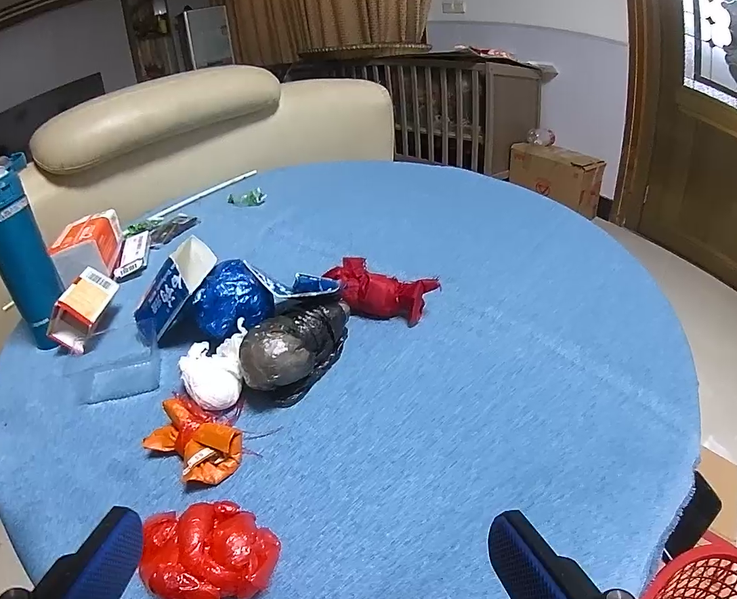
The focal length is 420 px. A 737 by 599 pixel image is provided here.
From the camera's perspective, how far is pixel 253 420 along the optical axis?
0.932ft

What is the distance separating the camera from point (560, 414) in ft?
0.932

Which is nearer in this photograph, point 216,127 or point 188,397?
point 188,397

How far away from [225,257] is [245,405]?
0.877ft

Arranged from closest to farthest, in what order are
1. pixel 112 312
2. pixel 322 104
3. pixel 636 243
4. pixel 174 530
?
pixel 174 530
pixel 112 312
pixel 322 104
pixel 636 243

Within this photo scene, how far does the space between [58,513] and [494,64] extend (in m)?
2.235

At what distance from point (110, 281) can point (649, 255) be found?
2.457 metres

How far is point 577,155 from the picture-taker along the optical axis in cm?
214.6

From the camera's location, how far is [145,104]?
0.640 m

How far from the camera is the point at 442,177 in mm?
758

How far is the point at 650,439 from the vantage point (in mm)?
260

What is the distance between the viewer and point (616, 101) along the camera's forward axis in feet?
6.278

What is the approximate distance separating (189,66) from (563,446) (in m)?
4.827

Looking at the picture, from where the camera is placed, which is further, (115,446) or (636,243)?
(636,243)

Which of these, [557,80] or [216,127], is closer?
[216,127]

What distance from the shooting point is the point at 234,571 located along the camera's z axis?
0.507 ft

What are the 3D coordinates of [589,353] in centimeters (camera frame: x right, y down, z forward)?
(20.5, 3.9, 34.4)

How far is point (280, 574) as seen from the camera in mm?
188

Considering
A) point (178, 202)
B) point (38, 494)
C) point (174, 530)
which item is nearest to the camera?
point (174, 530)

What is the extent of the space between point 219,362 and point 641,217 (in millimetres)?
2656

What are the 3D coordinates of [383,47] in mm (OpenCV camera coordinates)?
(135, -1498, 2127)

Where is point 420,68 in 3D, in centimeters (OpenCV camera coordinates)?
(32.2, -128.8, 204.3)

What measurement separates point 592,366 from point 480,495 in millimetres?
175
